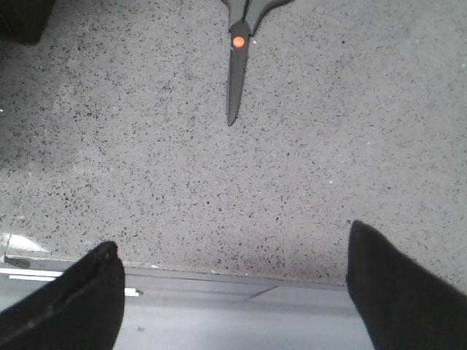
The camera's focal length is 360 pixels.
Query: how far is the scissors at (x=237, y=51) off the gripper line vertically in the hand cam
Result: up by 5.5 centimeters
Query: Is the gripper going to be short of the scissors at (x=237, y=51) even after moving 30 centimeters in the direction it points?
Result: no
